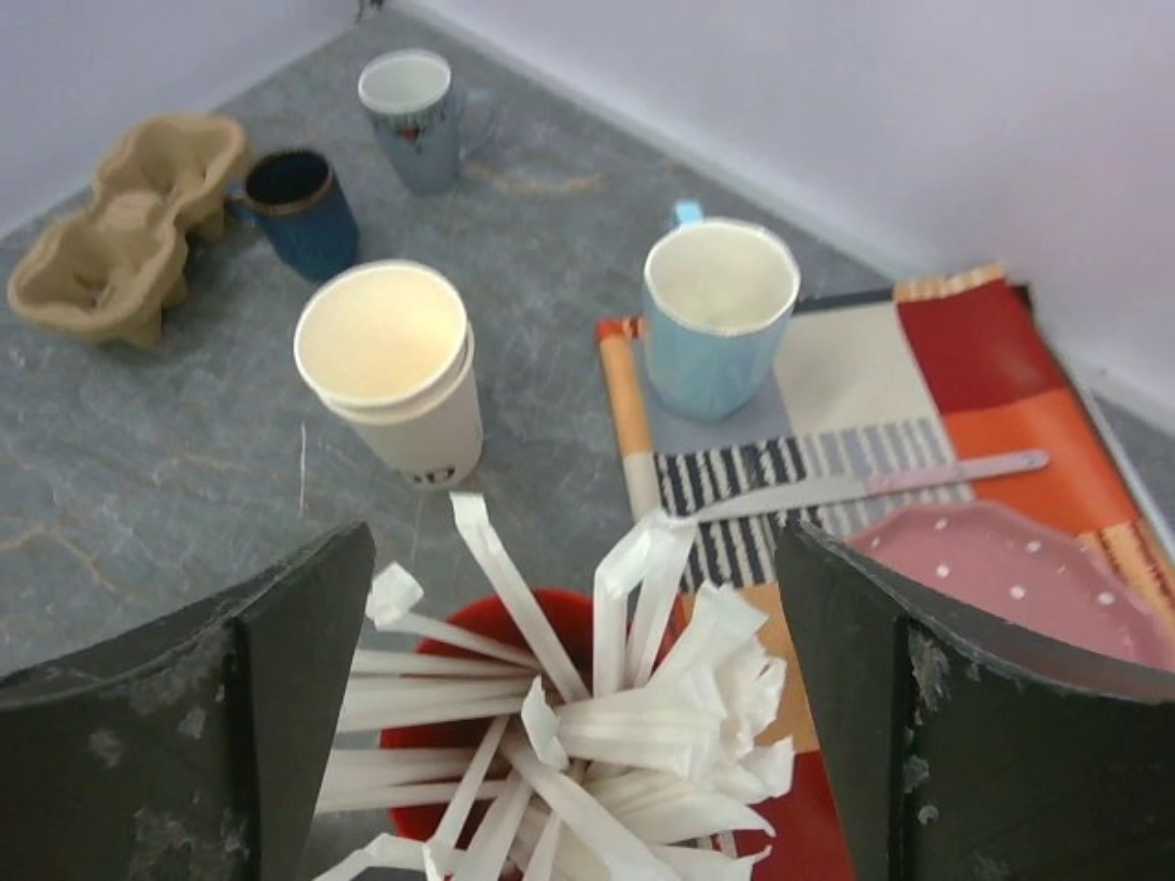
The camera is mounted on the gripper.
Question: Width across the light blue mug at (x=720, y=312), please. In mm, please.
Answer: About 78 mm.

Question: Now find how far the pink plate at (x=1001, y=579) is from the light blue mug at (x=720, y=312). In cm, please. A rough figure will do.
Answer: Straight line: 23 cm.

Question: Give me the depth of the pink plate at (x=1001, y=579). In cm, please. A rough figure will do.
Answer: Depth: 41 cm.

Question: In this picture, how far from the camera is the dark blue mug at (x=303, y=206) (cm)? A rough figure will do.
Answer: Maybe 48 cm.

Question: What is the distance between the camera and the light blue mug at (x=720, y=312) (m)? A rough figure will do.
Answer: It's roughly 0.46 m from the lens.

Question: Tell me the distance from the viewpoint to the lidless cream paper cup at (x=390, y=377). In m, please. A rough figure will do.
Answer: Roughly 0.43 m from the viewpoint.

